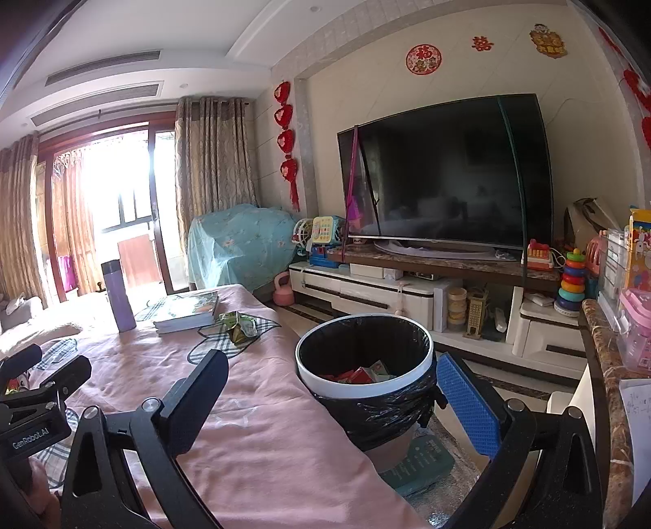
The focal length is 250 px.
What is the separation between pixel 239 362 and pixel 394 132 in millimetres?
1317

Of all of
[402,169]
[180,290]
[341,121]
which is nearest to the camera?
[402,169]

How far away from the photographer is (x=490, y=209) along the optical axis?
928 millimetres

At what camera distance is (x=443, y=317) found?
1.062 m

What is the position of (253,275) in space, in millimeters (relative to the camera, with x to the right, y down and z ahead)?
(-565, -24, 1772)

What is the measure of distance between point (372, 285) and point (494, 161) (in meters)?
0.874

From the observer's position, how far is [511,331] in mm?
857

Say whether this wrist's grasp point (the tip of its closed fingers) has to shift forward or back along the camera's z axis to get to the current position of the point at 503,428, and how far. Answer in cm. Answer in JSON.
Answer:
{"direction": "back", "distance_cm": 7.5}

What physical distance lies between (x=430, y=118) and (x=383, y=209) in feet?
1.962

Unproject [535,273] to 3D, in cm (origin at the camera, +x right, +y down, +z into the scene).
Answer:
(79.3, -2.1, 72.8)

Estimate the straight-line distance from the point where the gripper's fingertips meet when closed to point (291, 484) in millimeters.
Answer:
160

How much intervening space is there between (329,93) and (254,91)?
4.073 feet

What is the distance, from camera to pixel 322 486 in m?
0.164

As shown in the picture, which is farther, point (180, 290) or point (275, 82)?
point (180, 290)

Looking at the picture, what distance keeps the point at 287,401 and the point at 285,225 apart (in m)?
1.784

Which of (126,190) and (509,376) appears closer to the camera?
(509,376)

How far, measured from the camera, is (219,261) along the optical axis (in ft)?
5.716

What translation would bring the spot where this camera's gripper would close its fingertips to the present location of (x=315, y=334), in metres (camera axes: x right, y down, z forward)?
(-0.027, 0.055, 0.277)

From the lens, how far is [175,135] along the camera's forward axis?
191.1 cm

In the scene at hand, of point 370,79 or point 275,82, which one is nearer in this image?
point 370,79

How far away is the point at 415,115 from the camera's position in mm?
1034

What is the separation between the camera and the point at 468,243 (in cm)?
106.2

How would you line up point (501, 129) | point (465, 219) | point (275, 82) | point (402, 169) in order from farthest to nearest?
1. point (275, 82)
2. point (402, 169)
3. point (465, 219)
4. point (501, 129)

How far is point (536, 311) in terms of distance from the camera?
717mm

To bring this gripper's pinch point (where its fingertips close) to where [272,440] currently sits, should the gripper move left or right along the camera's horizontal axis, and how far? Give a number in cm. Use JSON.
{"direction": "left", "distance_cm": 6.3}

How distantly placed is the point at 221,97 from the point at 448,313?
305.2cm

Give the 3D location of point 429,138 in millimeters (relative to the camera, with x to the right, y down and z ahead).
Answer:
(487, -697, 1029)
